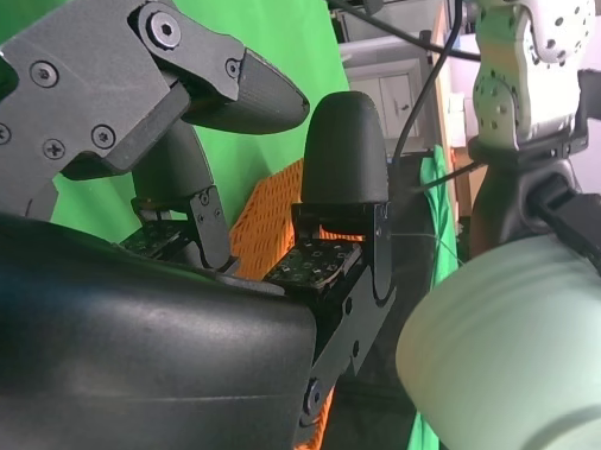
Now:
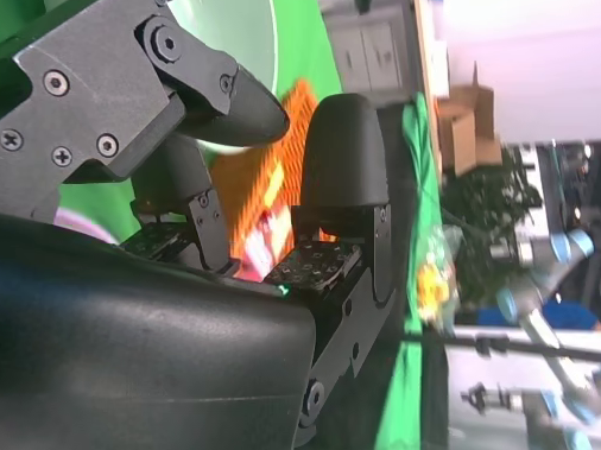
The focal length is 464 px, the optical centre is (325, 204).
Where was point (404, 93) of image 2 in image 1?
[421, 143]
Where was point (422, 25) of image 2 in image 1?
[439, 78]
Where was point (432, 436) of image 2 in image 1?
out of view
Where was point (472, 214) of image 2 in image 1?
hidden
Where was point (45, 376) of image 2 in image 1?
on the gripper
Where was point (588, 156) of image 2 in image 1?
out of view
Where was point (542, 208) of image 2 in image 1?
hidden
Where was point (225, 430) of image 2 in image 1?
on the gripper
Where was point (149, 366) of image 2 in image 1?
on the gripper
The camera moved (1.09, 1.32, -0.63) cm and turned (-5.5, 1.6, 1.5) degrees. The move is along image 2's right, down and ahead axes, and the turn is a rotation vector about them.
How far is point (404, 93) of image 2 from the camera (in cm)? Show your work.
Match in image 1: (421, 143)
Lens distortion: small
With the camera's turn undone = (421, 143) rotated by (5.5, -1.6, -1.5) degrees = (407, 95)
Parallax in x = 407 − 404 = 3 px, too small to triangulate
Depth ≈ 233.1 cm
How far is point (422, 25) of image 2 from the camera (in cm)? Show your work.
Match in image 1: (439, 78)
Lens distortion: small
With the camera's turn undone = (439, 78) rotated by (5.5, -1.6, -1.5) degrees = (425, 27)
Parallax in x = 425 − 422 = 3 px, too small to triangulate
Depth ≈ 197.5 cm
